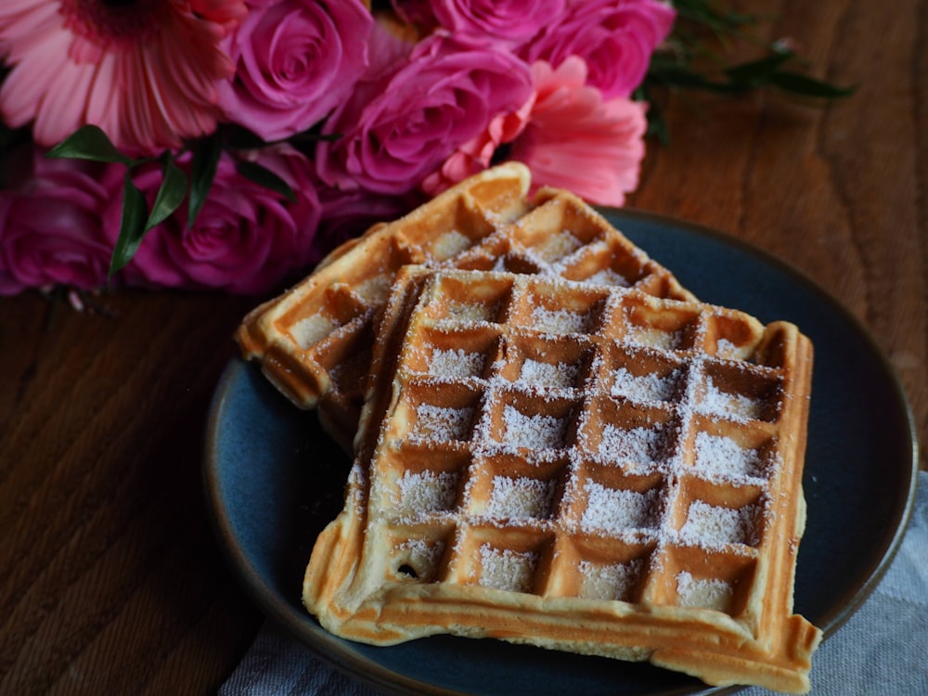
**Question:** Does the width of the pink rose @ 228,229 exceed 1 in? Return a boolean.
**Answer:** true

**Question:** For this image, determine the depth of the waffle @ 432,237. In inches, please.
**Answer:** 17.2

